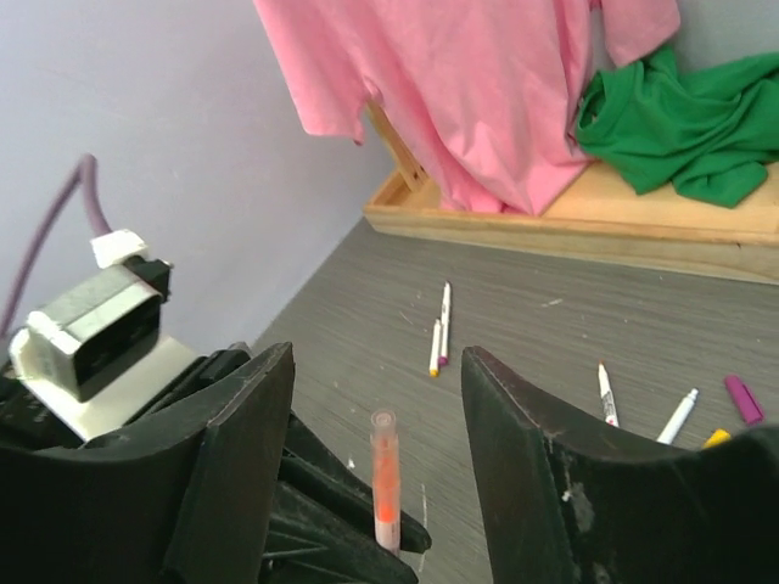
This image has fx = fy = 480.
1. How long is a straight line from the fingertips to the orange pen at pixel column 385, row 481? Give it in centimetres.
The fingertips are 5.0 cm from the orange pen at pixel column 385, row 481.
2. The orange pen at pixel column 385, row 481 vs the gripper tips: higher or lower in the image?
In the image, the orange pen at pixel column 385, row 481 appears lower than the gripper tips.
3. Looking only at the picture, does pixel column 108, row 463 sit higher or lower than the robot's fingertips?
In the picture, pixel column 108, row 463 appears lower than the robot's fingertips.
